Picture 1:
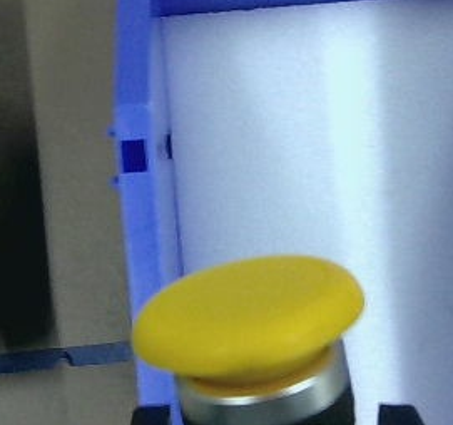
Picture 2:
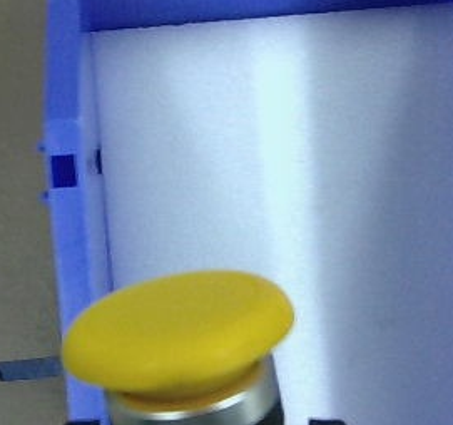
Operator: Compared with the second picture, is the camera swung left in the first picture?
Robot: yes
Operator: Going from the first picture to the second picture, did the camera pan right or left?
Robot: right
